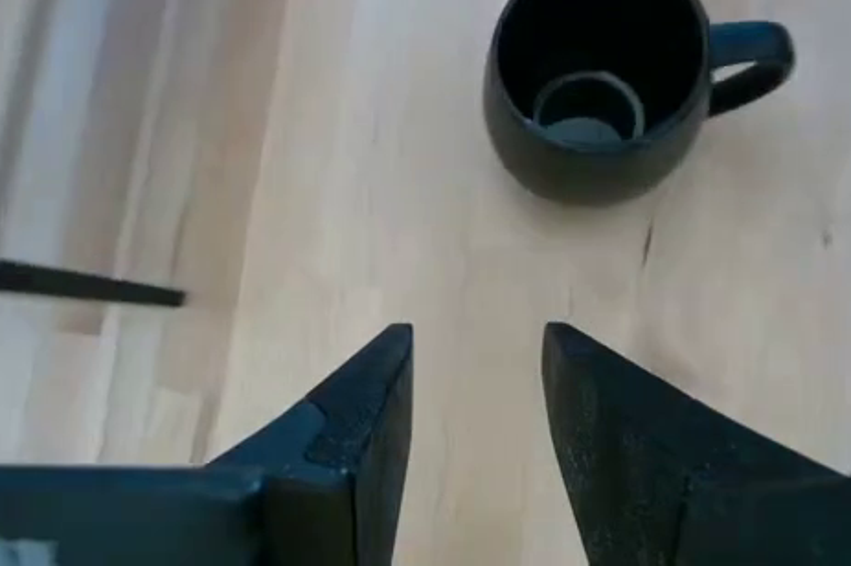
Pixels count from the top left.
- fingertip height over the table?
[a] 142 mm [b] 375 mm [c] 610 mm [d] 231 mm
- d
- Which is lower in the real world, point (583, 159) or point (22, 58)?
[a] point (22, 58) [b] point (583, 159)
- b
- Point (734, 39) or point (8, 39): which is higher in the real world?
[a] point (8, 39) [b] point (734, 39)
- a
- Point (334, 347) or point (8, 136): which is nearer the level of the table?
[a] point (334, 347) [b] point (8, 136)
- a
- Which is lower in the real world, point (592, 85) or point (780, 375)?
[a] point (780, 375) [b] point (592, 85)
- a
